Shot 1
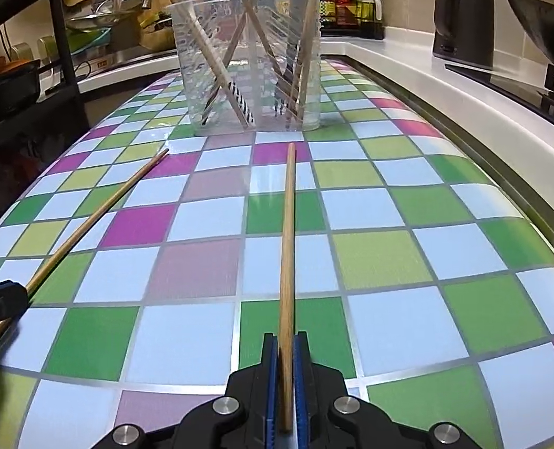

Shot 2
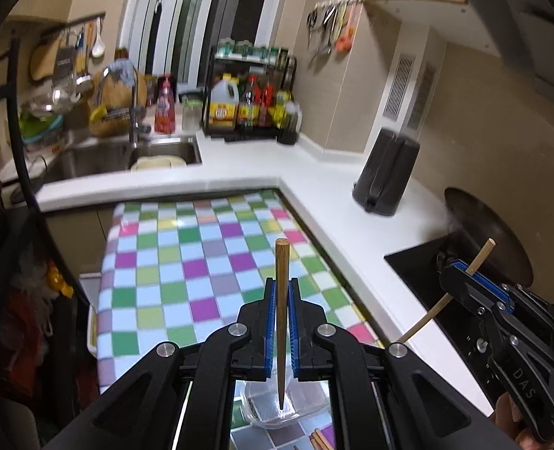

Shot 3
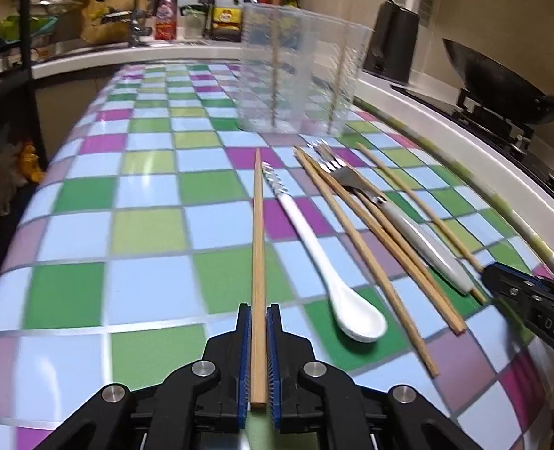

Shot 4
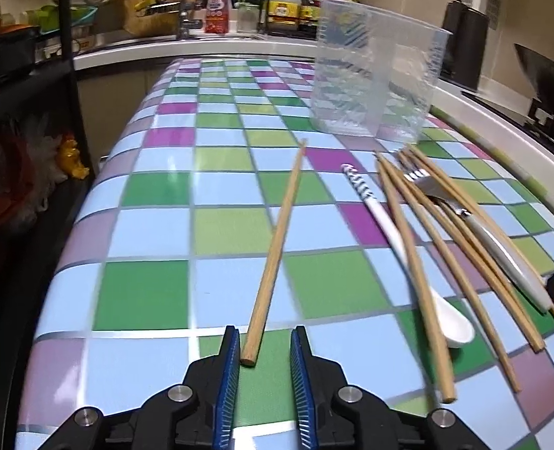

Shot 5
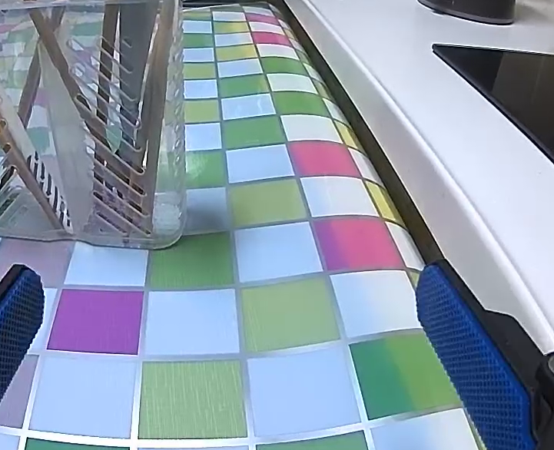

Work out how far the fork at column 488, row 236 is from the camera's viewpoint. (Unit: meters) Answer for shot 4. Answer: 0.198m
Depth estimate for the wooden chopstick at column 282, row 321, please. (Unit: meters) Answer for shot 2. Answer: 0.125m
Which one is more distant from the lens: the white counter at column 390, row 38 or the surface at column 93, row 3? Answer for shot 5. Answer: the white counter at column 390, row 38
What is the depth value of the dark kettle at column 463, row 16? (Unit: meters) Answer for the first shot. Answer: 0.523m
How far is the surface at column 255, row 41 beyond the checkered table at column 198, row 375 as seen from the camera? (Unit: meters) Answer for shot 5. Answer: 0.346m
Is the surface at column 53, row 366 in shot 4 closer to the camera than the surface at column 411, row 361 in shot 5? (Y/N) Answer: Y
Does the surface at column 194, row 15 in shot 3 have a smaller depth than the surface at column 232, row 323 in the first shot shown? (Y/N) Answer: N
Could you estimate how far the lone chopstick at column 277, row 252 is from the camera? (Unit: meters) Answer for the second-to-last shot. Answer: 0.176m
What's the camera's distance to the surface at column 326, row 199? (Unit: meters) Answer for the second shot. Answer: 0.670m
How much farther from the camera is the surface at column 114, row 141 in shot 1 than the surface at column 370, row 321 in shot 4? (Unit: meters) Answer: 0.224m
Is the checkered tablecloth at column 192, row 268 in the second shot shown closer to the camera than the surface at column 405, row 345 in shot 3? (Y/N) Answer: N
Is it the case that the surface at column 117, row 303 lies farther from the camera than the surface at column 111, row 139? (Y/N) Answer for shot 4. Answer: N
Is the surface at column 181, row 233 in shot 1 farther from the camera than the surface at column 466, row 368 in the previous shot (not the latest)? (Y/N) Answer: Y
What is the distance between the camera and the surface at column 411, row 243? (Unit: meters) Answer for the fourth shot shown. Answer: 0.178m
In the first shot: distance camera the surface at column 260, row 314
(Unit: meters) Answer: 0.144m
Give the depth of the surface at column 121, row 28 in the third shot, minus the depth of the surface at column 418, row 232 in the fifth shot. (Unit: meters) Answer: 0.595m
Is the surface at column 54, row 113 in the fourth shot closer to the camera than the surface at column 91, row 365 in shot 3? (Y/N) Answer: N
